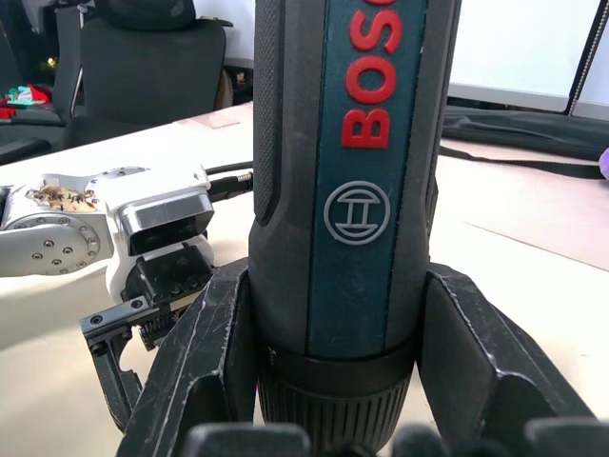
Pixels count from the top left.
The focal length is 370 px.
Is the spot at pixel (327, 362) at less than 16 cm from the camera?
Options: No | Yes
Yes
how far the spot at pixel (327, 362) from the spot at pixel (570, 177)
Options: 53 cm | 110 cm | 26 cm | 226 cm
53 cm
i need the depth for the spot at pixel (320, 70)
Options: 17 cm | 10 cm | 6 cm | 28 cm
6 cm
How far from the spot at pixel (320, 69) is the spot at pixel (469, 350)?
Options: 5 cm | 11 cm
5 cm
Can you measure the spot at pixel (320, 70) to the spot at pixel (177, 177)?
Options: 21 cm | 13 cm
13 cm
